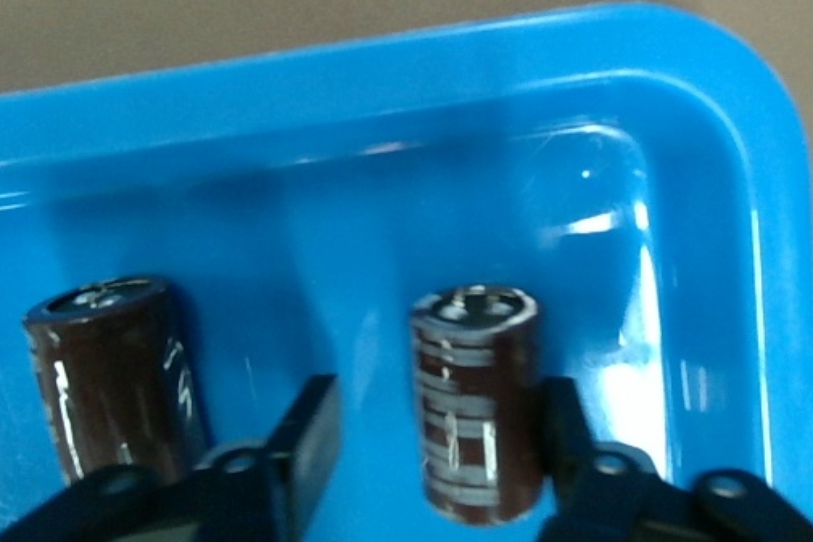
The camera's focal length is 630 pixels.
> If this photo were printed on thin paper, held up to a light and viewed from the back, on which side would the tray at (717, 105) be: right or left?
Left.
> Suppose the robot wants the tray at (717, 105) to leave its view as fast as possible. Should it rotate the camera left or right?
Left.
